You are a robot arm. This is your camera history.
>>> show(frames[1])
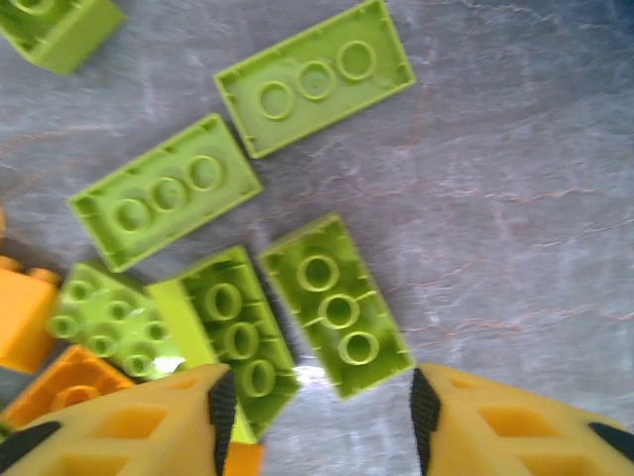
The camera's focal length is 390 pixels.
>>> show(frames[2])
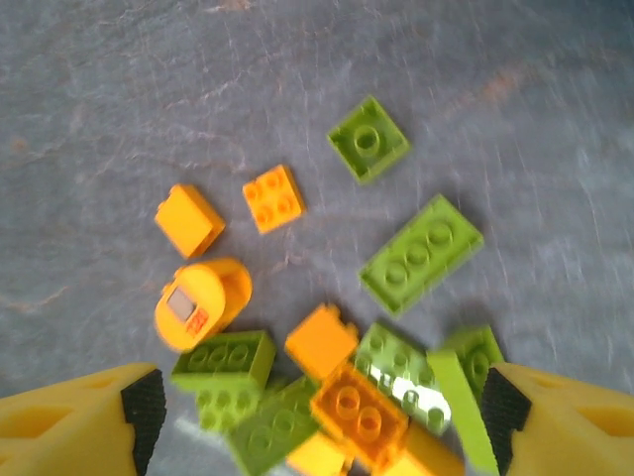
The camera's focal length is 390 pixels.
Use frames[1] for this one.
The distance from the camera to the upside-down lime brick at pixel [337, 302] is 5.7 in.
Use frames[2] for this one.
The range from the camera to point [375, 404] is 8.6 in.
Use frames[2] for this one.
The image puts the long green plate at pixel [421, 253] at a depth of 8.2 in.
